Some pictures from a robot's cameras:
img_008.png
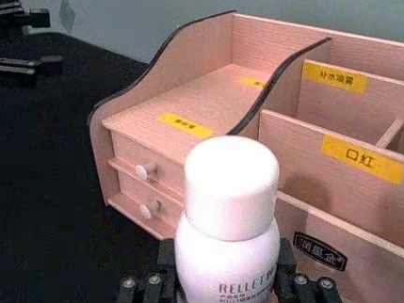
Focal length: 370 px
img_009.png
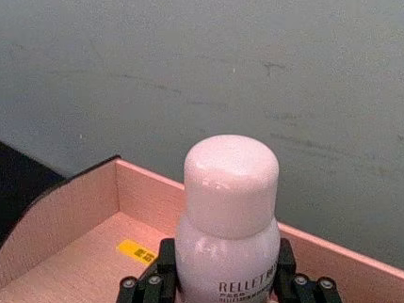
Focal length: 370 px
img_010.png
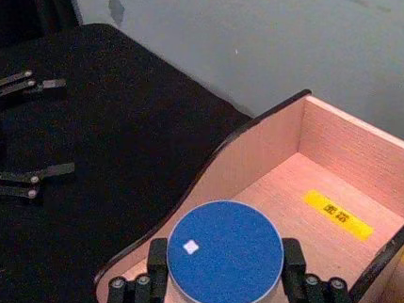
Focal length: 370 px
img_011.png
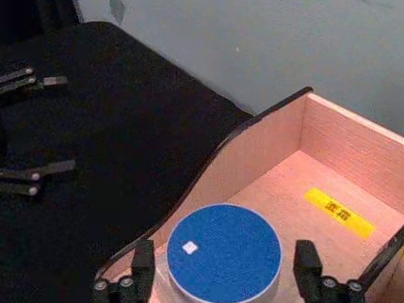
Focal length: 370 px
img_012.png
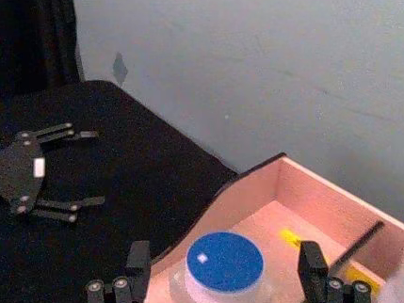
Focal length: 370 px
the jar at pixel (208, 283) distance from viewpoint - 24 cm.
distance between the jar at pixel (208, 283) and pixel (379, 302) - 10 cm.
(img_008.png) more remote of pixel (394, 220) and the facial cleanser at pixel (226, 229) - Pixel (394, 220).
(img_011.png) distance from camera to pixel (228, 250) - 15 cm.
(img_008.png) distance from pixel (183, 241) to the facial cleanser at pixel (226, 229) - 2 cm.
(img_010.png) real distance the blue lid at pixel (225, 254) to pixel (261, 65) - 31 cm.
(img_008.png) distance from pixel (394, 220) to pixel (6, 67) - 32 cm.
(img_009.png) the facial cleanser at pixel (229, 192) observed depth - 12 cm.
